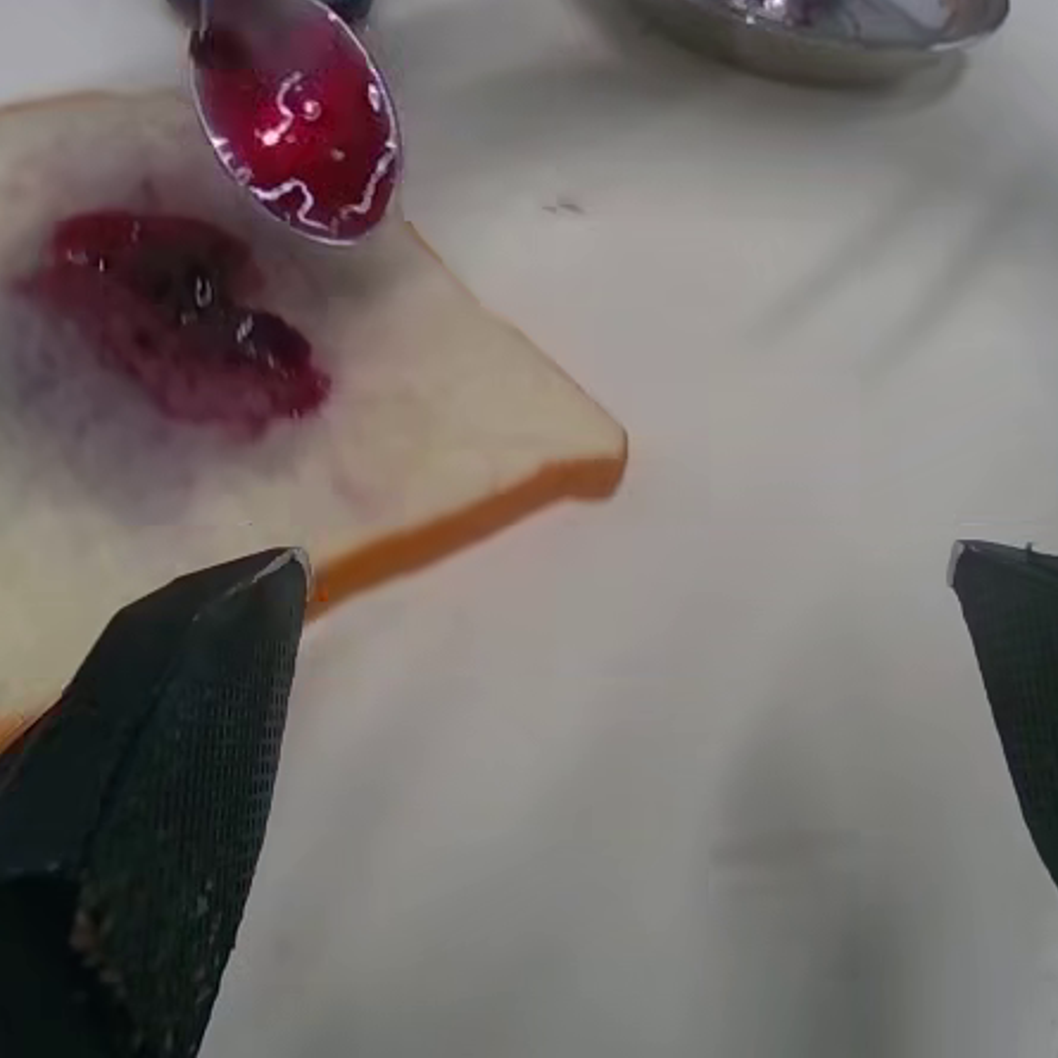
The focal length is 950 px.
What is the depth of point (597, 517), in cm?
16.8
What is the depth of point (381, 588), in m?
0.15
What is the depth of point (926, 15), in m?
0.32
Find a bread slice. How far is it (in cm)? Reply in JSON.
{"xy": [153, 395], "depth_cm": 15.2}
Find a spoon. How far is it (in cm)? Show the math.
Pixel: (293, 110)
Opposite edges: (200, 112), (355, 35)
Size in the image = √((355 - 200)² + (112 - 35)²) = 173 px
Actual size ≈ 2.8 cm
Depth = focal length · actual size / size in the image = 950 · 2.8 / 173 = 15.4 cm
